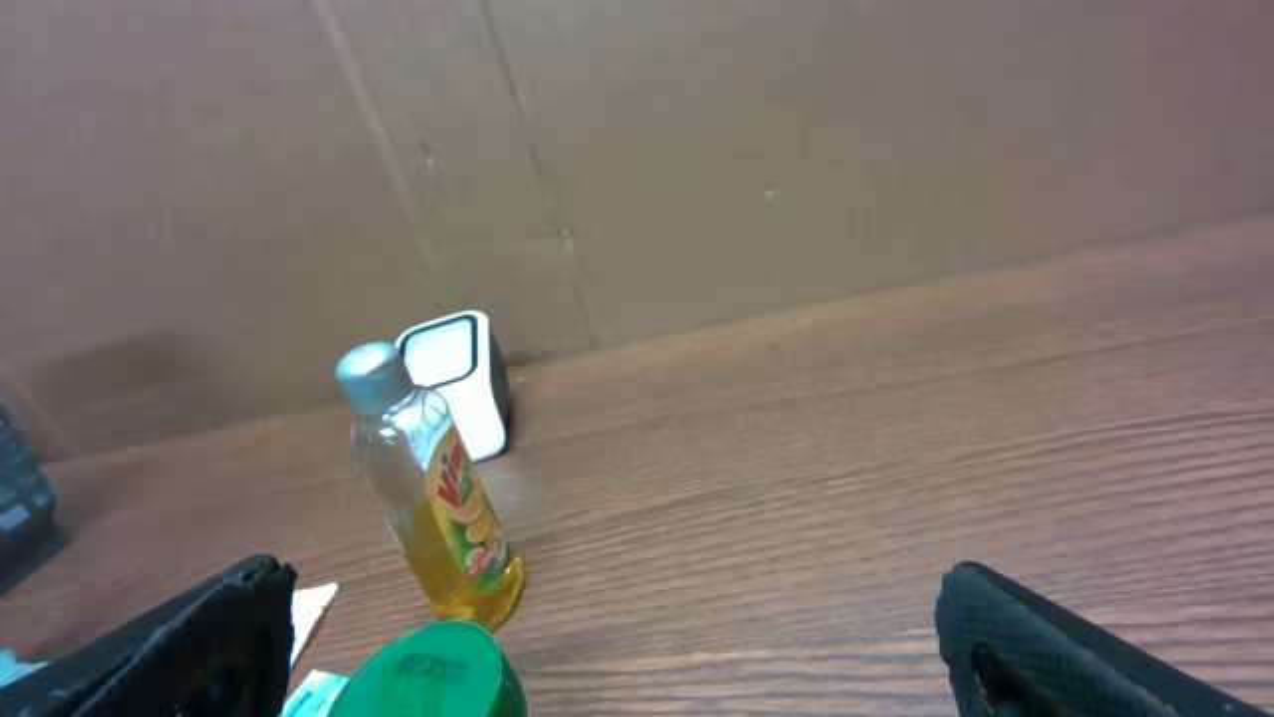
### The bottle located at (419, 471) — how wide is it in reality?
1.9 in

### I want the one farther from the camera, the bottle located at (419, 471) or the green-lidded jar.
the bottle

